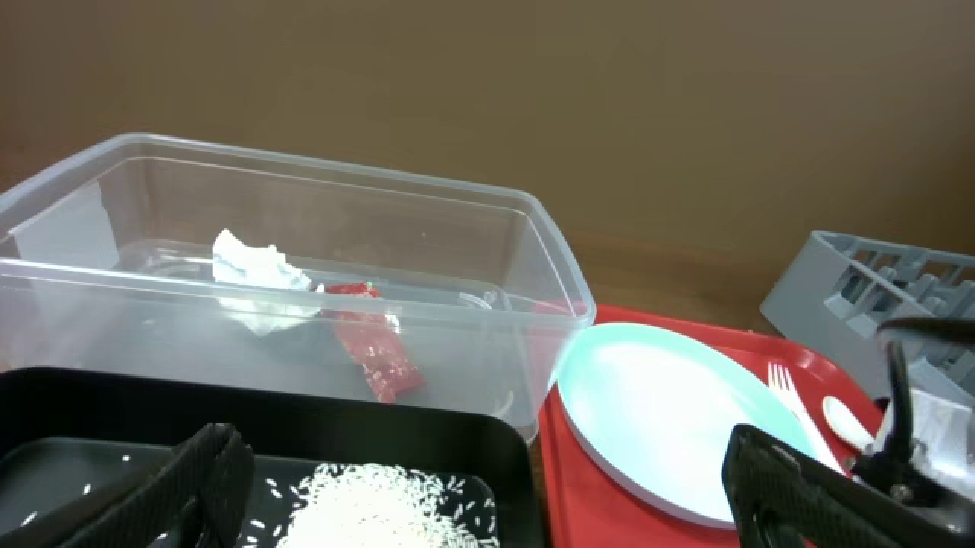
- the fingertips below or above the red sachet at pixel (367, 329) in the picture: below
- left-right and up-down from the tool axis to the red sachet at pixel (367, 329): left 6.0 centimetres / down 6.1 centimetres
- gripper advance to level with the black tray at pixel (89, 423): 11.9 centimetres
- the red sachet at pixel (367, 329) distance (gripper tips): 16.4 centimetres
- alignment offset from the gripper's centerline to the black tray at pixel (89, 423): left 20.4 centimetres / down 10.6 centimetres
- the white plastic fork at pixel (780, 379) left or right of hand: right
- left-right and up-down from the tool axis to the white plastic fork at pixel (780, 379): right 25.7 centimetres / down 20.1 centimetres
